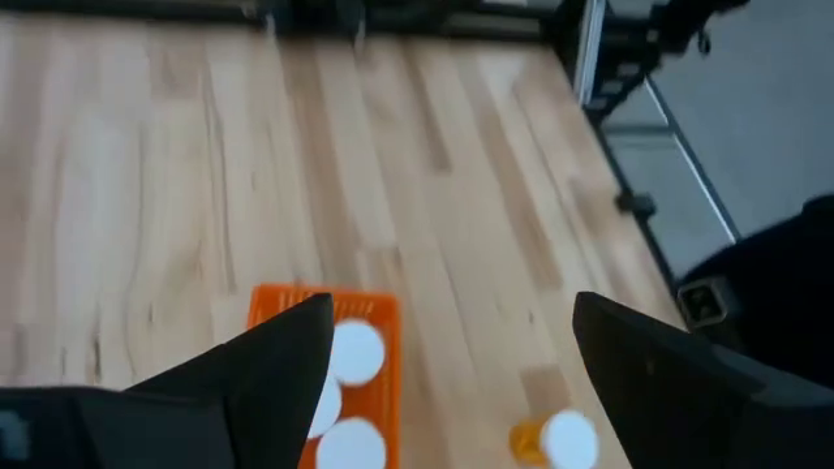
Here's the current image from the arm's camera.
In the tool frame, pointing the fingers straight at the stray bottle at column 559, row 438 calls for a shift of 96 millimetres to the right and 197 millimetres down.
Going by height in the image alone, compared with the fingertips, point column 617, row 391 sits lower.
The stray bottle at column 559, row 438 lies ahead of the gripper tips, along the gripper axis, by 153 millimetres.
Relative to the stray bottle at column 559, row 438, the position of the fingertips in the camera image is higher.
